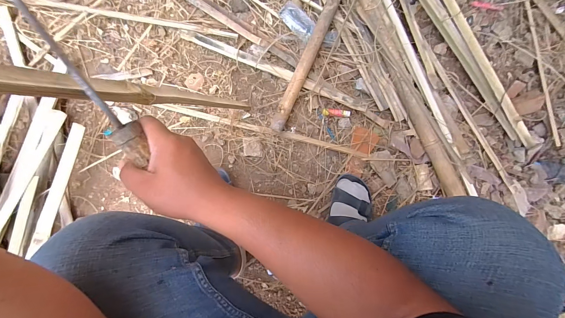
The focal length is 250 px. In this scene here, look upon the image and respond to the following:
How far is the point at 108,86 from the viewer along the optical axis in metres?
0.292

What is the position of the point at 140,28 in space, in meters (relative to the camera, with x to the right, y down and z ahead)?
(-0.375, -0.344, 0.668)

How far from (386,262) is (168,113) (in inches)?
24.40

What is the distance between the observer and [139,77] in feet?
2.177

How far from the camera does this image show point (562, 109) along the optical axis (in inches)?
27.64

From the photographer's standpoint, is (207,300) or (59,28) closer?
(207,300)

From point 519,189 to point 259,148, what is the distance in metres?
0.694

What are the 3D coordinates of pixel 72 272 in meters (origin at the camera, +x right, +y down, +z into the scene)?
(-0.187, 0.101, 0.225)

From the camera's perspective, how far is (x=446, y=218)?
0.967ft

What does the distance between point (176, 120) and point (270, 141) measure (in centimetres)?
25.5

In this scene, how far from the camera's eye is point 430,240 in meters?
0.293

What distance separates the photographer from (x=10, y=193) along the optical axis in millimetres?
577

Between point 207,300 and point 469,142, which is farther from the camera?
point 469,142

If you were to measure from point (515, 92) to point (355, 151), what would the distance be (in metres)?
0.512

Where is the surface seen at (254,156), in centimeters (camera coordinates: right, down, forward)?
(-7.4, -0.7, 67.1)

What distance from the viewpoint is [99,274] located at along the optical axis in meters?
0.235

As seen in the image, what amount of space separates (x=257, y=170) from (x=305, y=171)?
0.432ft

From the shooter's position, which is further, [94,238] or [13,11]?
[13,11]

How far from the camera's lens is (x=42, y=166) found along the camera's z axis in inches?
22.93

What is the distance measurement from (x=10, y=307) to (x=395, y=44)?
809 mm

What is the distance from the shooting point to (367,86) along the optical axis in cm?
68.5
